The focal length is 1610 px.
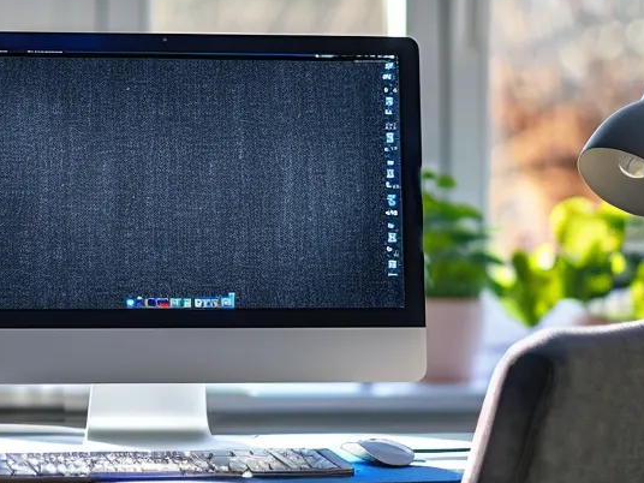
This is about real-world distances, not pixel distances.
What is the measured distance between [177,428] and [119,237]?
9.6 inches

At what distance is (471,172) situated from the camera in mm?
2847

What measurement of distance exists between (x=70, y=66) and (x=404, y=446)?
1.88 feet

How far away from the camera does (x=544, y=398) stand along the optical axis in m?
1.09

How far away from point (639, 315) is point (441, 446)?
0.89 m

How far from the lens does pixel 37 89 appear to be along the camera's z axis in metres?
1.81

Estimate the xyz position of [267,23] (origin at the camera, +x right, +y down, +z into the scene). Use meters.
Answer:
(-0.10, -0.38, 2.79)

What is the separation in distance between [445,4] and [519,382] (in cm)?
180

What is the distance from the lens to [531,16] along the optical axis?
9.45 ft

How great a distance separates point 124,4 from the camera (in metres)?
2.66

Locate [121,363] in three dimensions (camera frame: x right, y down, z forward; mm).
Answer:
(-227, 139, 1813)

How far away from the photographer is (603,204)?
9.45 ft

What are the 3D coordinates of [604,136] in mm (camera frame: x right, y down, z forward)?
(316, -118, 1851)

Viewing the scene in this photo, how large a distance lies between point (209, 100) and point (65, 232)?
0.74 ft

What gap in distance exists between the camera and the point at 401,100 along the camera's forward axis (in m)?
1.90

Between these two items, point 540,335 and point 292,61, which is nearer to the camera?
point 540,335

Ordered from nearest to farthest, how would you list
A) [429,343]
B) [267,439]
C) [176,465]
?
[176,465]
[267,439]
[429,343]

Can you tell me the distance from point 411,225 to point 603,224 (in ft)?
3.13

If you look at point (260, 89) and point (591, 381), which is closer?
point (591, 381)

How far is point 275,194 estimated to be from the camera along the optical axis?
185 centimetres

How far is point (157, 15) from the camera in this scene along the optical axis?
2.72 m

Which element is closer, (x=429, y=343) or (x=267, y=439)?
(x=267, y=439)

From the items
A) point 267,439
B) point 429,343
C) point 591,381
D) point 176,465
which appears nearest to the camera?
point 591,381
